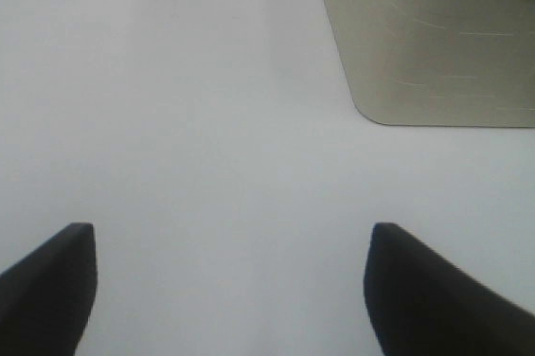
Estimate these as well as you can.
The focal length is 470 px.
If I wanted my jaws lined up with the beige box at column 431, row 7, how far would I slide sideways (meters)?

0.15m to the right, roughly.

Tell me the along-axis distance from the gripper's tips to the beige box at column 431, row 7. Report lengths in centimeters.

Approx. 25cm.

